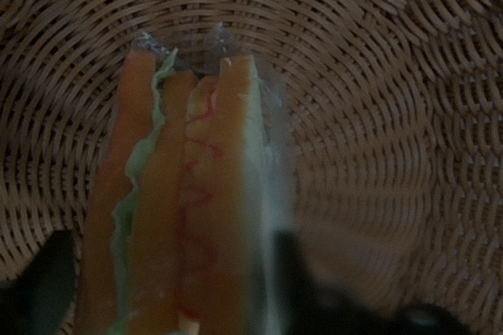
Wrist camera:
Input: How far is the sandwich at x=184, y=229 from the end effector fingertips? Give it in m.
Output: 0.042 metres
